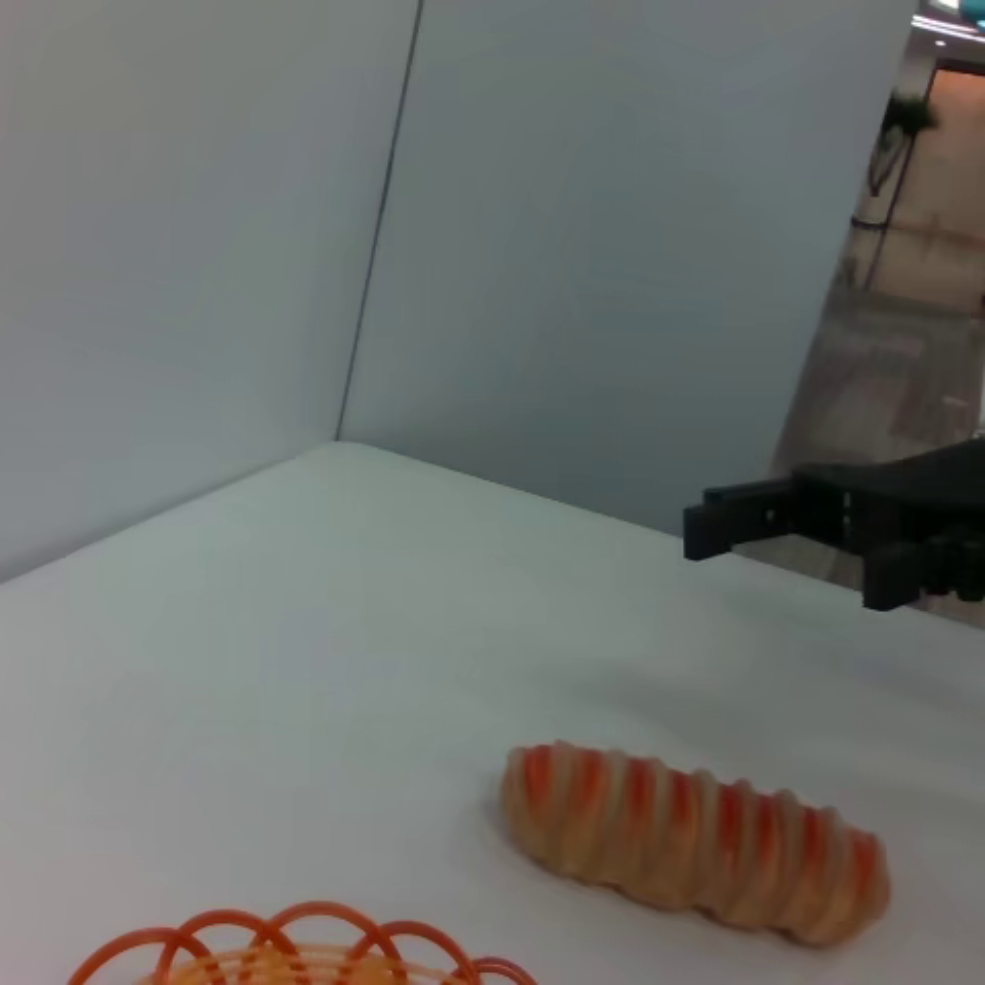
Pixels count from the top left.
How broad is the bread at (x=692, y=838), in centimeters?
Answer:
It's about 5.1 centimeters across.
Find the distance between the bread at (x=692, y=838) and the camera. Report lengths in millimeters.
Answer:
Close to 437 millimeters.
